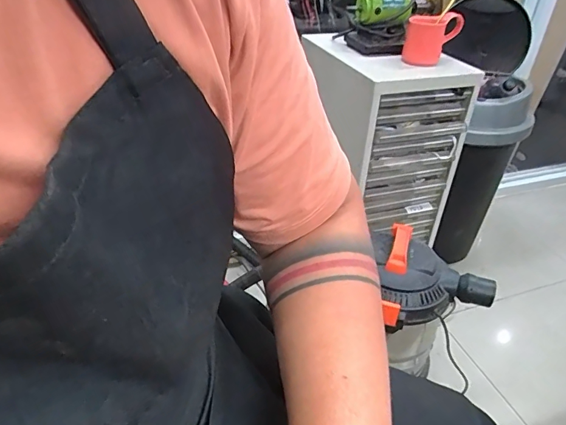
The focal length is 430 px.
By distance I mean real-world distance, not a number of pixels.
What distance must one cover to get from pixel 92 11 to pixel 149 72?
30 mm

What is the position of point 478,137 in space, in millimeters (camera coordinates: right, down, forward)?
(535, -203, 1193)

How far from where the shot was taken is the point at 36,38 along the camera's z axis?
16.0 centimetres

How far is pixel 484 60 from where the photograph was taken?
141.3 cm

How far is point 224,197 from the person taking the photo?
25.9 cm

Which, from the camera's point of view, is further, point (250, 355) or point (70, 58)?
point (250, 355)

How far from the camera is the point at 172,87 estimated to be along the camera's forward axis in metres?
0.199

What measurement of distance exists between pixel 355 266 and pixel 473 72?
876 millimetres

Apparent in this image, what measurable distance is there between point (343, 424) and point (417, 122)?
2.934 feet

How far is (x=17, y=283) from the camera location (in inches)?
4.49

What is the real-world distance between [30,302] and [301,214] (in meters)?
0.222

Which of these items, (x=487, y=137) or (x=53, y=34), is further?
(x=487, y=137)

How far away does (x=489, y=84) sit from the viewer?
4.202ft

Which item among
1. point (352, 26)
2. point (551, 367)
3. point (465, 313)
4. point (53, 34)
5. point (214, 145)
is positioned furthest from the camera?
point (465, 313)

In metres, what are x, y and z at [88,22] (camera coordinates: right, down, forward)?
(-0.075, -0.073, 0.170)

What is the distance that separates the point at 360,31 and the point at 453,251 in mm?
820

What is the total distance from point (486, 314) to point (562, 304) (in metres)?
0.218

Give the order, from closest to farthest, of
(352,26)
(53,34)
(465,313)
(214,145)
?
(53,34) < (214,145) < (352,26) < (465,313)

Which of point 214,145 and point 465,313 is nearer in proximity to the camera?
point 214,145

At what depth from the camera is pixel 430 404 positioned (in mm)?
449

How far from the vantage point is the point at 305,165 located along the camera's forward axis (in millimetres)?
305

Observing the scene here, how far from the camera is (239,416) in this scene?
1.014ft

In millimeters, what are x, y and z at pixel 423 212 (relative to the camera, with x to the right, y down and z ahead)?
(382, 0, 1177)
